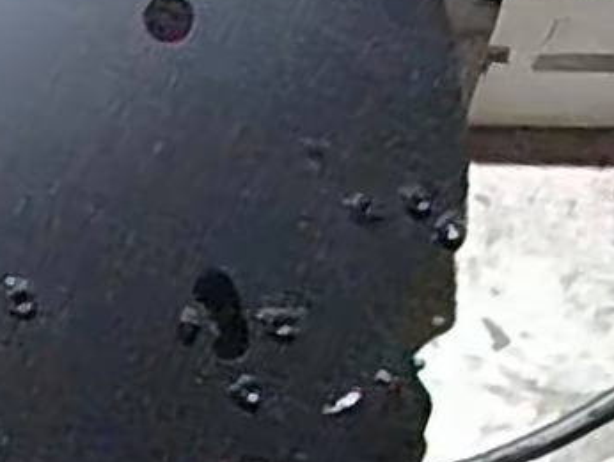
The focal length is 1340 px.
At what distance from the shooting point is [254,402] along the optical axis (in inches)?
21.15

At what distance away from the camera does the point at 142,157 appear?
53.1cm

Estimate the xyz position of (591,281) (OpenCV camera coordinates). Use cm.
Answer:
(13.1, 2.3, 62.2)

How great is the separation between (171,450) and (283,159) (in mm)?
125

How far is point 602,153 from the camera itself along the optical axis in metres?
0.66

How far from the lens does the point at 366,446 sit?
0.55 m

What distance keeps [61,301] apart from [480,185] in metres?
0.22

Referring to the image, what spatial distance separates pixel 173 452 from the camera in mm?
527

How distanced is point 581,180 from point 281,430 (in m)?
0.21

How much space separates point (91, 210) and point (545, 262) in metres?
0.22

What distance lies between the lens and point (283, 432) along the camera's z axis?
53.9 cm

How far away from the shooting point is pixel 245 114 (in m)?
0.54

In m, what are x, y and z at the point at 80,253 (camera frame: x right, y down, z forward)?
(-0.089, 0.009, 0.527)

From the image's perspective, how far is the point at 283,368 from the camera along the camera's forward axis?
1.772 ft

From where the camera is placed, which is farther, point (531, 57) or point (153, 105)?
point (531, 57)

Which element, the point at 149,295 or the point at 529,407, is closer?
the point at 149,295

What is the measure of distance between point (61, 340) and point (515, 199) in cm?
23.9

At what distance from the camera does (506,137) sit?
651 millimetres

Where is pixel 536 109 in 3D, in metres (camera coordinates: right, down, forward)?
(0.109, -0.058, 0.635)

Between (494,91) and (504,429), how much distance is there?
0.506 feet

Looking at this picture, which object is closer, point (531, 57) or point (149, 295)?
point (149, 295)
